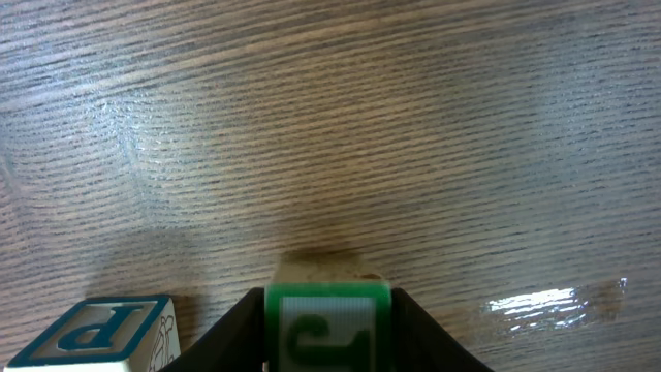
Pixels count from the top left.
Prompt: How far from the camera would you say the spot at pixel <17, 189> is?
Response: 9.9 cm.

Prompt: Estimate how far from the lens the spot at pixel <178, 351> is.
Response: 11.1 cm.

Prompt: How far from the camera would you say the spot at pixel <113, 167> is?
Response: 10.0 cm.

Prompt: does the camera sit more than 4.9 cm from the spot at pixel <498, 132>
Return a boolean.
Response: True

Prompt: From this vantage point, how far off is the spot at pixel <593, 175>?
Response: 11.1 cm.

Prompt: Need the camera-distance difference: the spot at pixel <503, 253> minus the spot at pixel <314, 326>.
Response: 3.5 cm.

